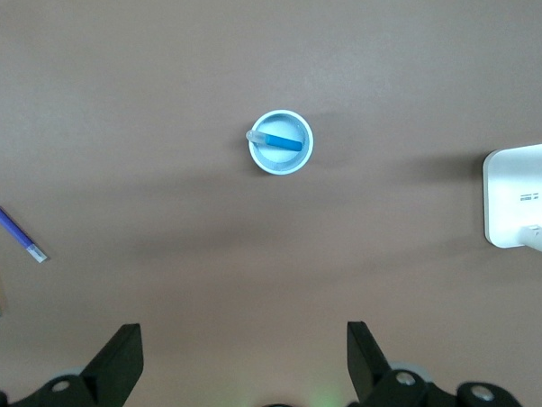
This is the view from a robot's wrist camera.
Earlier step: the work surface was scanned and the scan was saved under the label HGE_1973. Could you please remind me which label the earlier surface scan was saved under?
HGE_1973
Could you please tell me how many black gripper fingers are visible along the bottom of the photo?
Two black gripper fingers are visible.
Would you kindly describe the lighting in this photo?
Soft and somewhat dim, with diffuse shadows.
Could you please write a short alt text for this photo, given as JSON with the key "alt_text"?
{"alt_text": "View from above of a plain greyish-brown surface with a small round container, pen-like items, a white object at the right edge and a black gripper at the bottom."}
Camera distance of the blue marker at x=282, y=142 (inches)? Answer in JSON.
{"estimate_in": 20.6}
